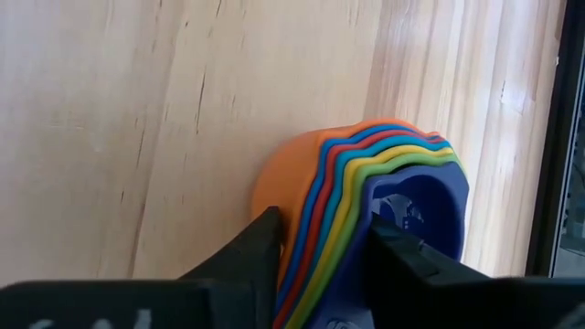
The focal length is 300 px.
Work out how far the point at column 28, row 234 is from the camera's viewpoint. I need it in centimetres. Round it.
10 centimetres
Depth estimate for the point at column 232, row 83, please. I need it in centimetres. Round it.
14 centimetres
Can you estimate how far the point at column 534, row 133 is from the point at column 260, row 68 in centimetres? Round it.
30 centimetres
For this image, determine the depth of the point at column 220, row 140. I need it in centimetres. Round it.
13 centimetres
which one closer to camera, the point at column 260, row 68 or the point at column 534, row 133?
the point at column 260, row 68
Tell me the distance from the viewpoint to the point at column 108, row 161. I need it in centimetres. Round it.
11 centimetres
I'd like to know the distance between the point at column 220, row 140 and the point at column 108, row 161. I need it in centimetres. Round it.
4 centimetres
